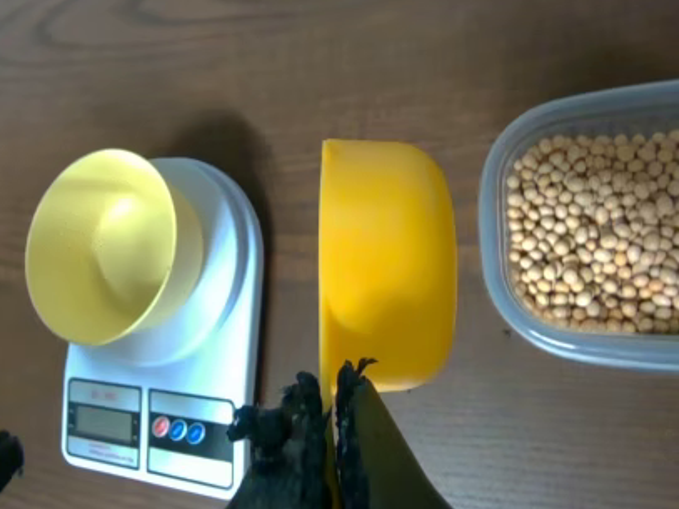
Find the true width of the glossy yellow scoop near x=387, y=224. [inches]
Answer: 1.1 inches
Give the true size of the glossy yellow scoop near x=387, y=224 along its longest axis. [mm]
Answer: 54 millimetres
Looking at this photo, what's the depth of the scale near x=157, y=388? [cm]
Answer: 36.1 centimetres
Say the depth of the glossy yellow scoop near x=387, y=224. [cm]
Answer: 11.0 centimetres
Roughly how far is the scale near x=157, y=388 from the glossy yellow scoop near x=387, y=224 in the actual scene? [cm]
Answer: 29.8 centimetres
